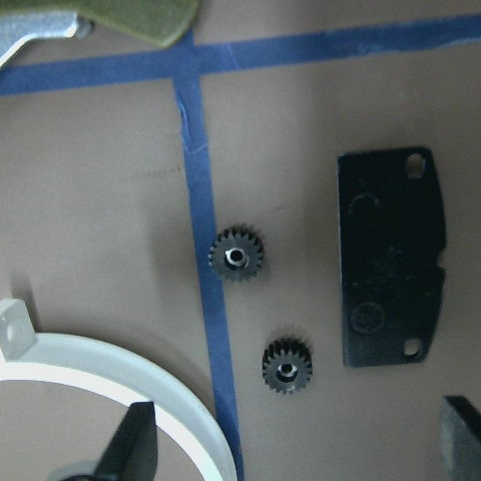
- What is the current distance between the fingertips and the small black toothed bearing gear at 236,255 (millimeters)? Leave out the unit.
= 63
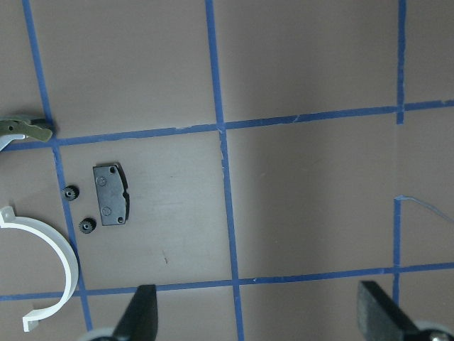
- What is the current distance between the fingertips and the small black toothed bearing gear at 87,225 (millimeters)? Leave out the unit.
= 394
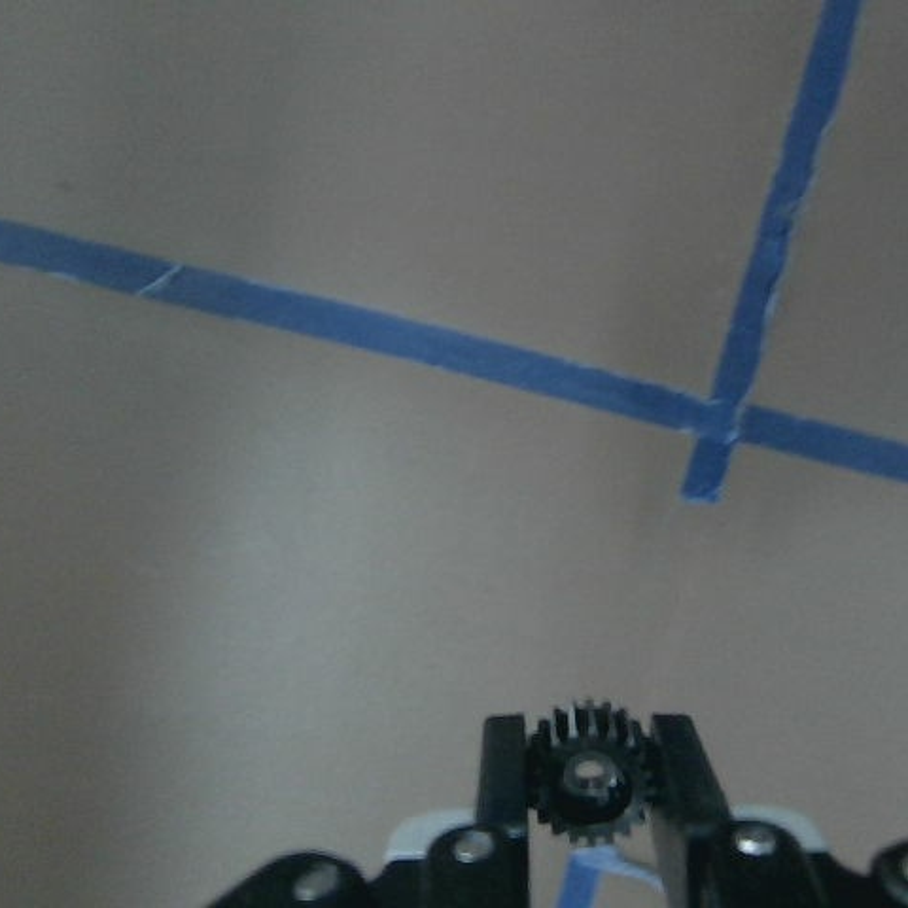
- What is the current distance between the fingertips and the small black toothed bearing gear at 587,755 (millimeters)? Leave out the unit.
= 15
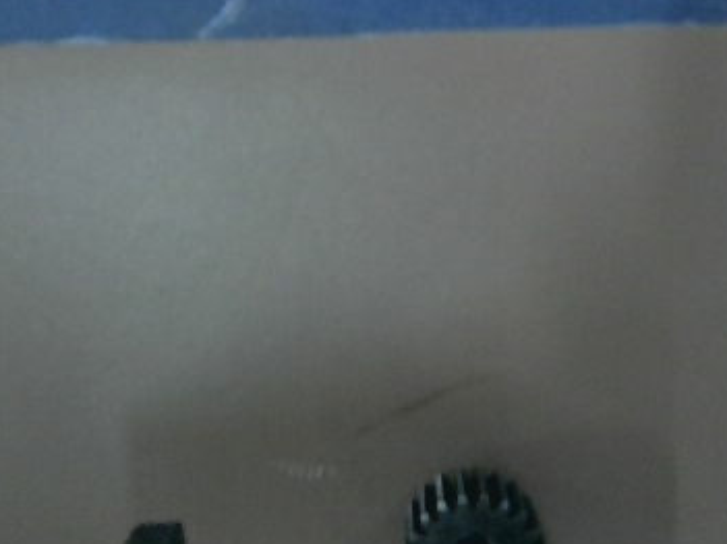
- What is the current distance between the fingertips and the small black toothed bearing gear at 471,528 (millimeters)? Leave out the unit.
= 12
